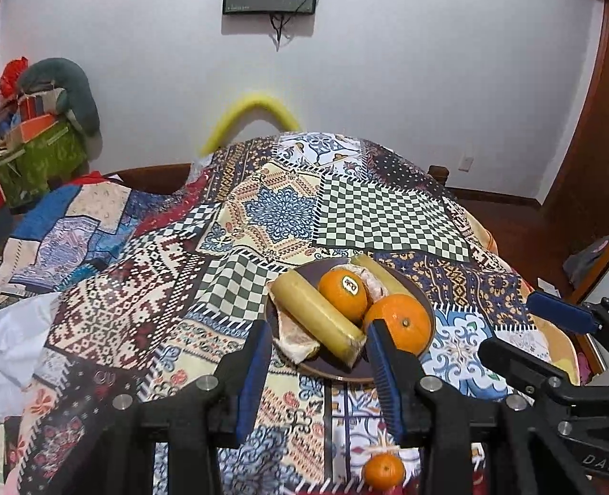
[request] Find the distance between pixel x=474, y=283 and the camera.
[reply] 36.9 cm
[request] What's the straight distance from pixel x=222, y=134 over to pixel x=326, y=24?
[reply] 73.8 cm
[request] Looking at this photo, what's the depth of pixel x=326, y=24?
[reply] 104.3 cm
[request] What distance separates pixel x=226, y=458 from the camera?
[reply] 19.3 cm
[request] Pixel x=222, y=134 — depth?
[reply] 135.4 cm
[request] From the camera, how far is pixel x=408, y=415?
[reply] 6.5 cm
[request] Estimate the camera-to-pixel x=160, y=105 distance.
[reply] 121.3 cm
